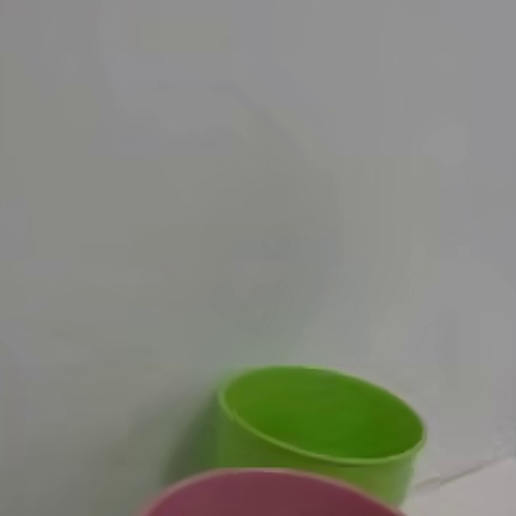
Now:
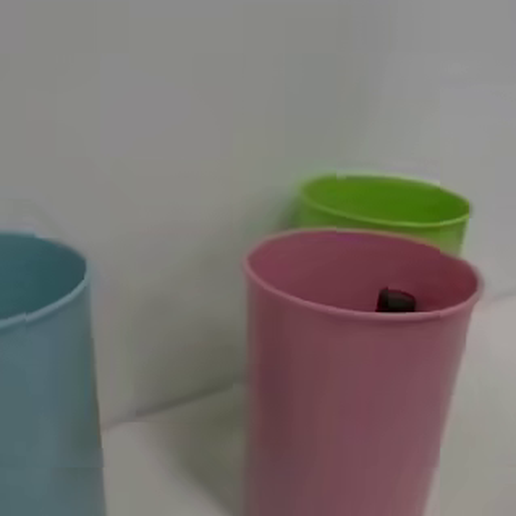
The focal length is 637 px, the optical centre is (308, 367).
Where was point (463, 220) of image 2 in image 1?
[417, 449]
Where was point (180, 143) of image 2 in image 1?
[71, 339]
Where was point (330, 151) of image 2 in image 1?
[260, 343]
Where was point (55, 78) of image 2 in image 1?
out of view
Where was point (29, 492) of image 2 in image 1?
out of view
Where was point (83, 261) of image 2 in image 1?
out of view
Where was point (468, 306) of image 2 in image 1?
out of view
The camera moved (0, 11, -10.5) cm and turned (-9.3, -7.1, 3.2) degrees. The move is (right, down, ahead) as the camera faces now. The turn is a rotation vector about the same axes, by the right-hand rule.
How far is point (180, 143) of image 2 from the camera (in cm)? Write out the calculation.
In image 1: (71, 339)
Lens distortion: small
Without the rotation = (71, 339) rotated by (9.3, 7.1, -3.2) degrees = (150, 248)
Shift in y = 248 - 143 = 105 px
Pixels from centre = 248 - 367 = -119 px
Depth = (focal length · move down - pixels from centre · move ahead) / shift = (637 · 11 - (-119) · (-10.5)) / 105 = (7007 - 1249.5) / 105 = 5757.5 / 105 = 54.8 cm
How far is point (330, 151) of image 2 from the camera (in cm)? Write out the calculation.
In image 1: (260, 343)
Lens distortion: small
Without the rotation = (260, 343) rotated by (9.3, 7.1, -3.2) degrees = (335, 239)
Shift in y = 239 - 151 = 88 px
Pixels from centre = 239 - 367 = -128 px
Depth = (focal length · move down - pixels from centre · move ahead) / shift = (637 · 11 - (-128) · (-10.5)) / 88 = (7007 - 1344) / 88 = 5663 / 88 = 64.4 cm
